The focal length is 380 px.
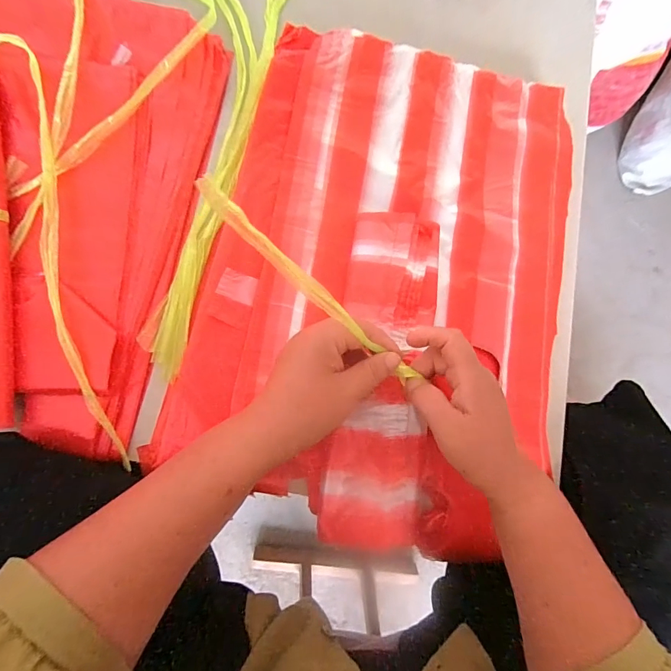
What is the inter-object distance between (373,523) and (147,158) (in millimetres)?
422

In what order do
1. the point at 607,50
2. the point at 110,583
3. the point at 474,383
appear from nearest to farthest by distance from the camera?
the point at 110,583 → the point at 474,383 → the point at 607,50

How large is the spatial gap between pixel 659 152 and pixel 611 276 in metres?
0.31

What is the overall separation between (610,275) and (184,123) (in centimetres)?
105.0

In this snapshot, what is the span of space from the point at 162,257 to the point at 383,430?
27.8 centimetres

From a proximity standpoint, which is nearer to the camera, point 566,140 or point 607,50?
point 566,140

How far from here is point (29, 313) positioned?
34.7cm

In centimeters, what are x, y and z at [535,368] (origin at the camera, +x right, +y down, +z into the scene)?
(20.6, 3.4, 39.1)

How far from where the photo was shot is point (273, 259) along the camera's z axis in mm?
251

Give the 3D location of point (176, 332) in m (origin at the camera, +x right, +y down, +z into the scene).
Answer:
(-0.155, -0.003, 0.371)

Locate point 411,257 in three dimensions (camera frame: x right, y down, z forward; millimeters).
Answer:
(74, -75, 367)

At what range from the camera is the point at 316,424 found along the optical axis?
10.61 inches

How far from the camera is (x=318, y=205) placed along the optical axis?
402 millimetres

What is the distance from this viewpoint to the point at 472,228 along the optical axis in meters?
0.42

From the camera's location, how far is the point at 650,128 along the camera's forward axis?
0.93m

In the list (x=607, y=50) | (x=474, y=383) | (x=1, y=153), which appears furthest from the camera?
(x=607, y=50)

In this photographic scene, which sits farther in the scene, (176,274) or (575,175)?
(575,175)

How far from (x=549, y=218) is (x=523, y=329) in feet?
0.44

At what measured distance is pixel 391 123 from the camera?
0.42m

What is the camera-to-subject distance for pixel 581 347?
3.149 ft

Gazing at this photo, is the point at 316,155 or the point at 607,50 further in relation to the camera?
the point at 607,50

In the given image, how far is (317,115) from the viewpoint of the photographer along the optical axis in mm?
413

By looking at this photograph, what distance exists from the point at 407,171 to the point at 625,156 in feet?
3.14
